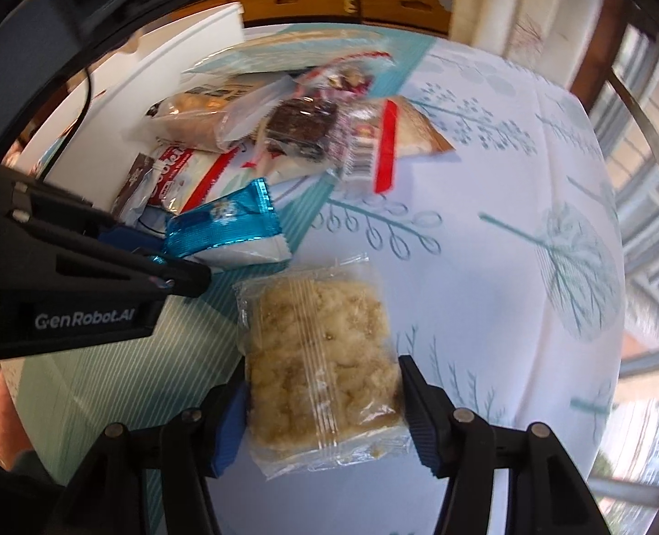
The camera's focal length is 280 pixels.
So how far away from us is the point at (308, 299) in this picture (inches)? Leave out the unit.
4.4

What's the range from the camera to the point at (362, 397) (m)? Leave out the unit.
0.093

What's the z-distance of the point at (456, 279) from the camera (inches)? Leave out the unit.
5.4

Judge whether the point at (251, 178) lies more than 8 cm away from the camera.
yes

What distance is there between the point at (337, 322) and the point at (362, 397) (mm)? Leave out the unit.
30

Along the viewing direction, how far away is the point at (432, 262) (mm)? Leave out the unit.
142

